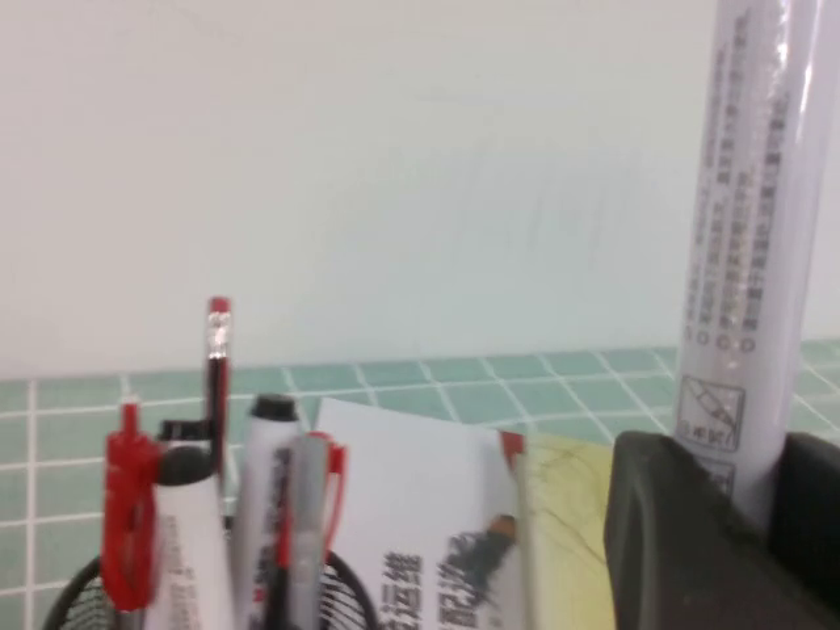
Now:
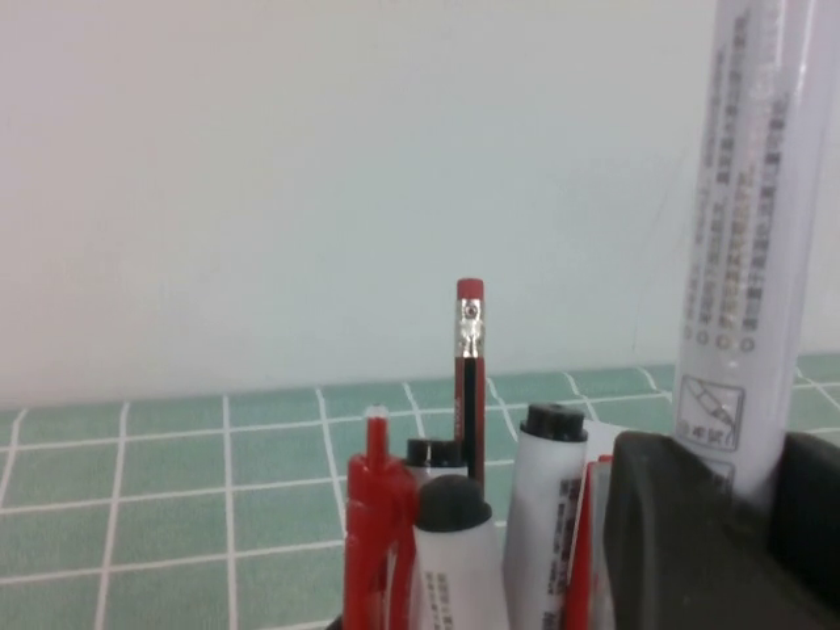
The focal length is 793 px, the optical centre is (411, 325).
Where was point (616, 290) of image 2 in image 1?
[397, 295]
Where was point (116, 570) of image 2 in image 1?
out of view
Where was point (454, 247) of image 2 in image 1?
[254, 253]
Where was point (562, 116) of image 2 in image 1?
[348, 147]
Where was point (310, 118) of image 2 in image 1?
[118, 134]
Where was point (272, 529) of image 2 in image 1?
[70, 499]
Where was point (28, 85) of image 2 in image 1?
out of view
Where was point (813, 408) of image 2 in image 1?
[551, 398]
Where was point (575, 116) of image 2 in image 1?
[359, 147]
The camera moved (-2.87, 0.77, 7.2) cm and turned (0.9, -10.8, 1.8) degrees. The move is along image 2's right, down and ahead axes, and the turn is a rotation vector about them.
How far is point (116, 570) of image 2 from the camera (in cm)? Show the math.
In image 1: out of view, so can't triangulate
Depth by eye: about 33.1 cm
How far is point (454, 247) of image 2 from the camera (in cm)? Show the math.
In image 1: (254, 253)
Lens distortion: small
Corrected for the turn = (254, 253) rotated by (-0.9, 10.8, -1.8) degrees = (404, 269)
Parallax in x = 404 - 454 = -50 px
Pixels from centre = 404 - 411 = -7 px
Depth = (focal length * move right - pixels from centre * move ahead) / parallax = (793 * (-2.87) - (-7) * 7.2) / (-50) = (-2275.91 - (-50.4)) / (-50) = -2225.51 / (-50) = 44.5 cm
